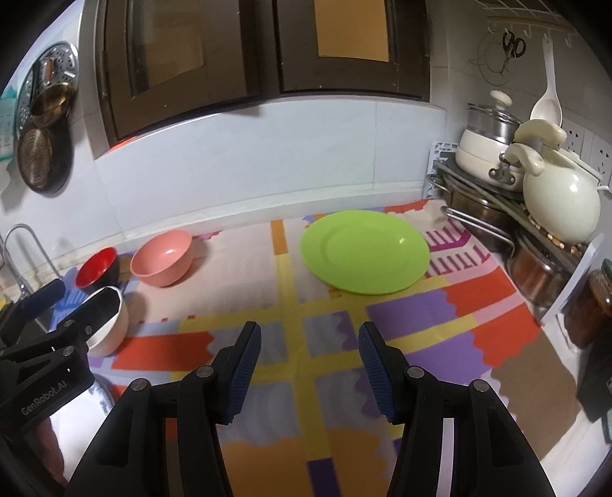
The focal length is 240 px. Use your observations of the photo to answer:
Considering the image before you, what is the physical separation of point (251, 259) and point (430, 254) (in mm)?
313

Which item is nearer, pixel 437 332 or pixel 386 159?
pixel 437 332

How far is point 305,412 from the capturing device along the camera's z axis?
0.208 meters

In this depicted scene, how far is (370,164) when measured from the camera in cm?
44.3

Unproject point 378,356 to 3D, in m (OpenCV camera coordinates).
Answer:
(0.028, 0.037, 0.087)

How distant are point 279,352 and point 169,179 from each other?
373mm

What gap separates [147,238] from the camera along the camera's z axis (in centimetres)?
42.6

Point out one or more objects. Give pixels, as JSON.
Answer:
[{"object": "cream kettle", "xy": [559, 199]}, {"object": "white bowl", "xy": [111, 325]}, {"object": "pink bowl", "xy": [163, 262]}, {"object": "red bowl", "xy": [96, 267]}, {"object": "jar", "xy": [589, 306]}]

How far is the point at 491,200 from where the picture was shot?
298 mm

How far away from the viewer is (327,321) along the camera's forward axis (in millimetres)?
295

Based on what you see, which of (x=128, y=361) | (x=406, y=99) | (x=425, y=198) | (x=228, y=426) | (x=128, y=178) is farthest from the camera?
(x=425, y=198)

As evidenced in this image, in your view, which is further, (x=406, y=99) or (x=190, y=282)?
(x=406, y=99)

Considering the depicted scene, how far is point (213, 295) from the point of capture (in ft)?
1.111

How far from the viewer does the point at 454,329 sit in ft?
0.862

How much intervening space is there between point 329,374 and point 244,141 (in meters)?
0.389

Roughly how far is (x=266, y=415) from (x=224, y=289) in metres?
0.203

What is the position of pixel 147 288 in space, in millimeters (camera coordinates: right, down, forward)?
(-296, 45, 355)

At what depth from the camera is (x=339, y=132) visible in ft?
1.279
